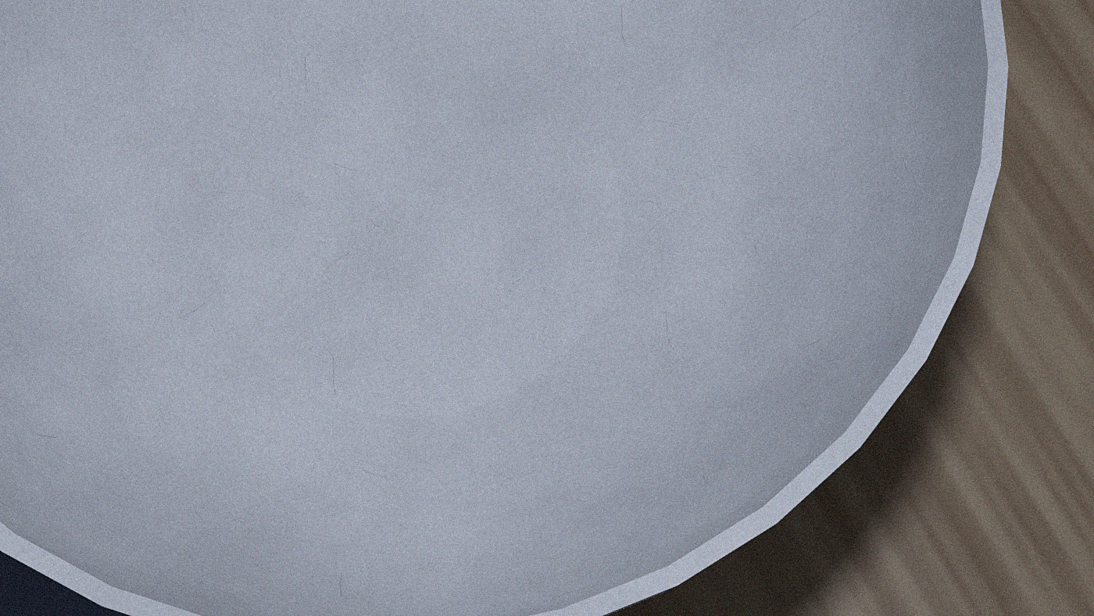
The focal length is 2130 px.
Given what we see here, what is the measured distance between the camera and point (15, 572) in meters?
1.05

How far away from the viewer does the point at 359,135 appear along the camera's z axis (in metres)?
0.40

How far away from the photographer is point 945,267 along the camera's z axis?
12.27 inches

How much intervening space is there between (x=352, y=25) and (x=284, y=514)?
0.10m

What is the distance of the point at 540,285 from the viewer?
38.6 cm

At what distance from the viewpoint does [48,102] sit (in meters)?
0.38

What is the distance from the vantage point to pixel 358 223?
0.39 m

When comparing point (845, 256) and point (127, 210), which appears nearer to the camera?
point (845, 256)

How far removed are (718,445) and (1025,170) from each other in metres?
0.09

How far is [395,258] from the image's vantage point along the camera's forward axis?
388 millimetres

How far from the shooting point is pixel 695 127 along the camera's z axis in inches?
15.35

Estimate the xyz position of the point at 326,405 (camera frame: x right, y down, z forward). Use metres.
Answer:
(-0.039, 0.017, 0.378)

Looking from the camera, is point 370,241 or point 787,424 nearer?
point 787,424

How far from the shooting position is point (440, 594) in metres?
0.34

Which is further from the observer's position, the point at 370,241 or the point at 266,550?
the point at 370,241

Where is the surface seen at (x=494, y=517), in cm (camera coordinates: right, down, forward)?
(-0.9, 3.5, 35.9)

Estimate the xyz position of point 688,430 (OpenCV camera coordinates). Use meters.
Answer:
(0.024, 0.021, 0.359)

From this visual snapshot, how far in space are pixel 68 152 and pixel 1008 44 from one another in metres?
0.18

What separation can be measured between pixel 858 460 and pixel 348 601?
99mm

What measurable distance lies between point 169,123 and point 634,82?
86 millimetres

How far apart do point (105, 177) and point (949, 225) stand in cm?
15.5
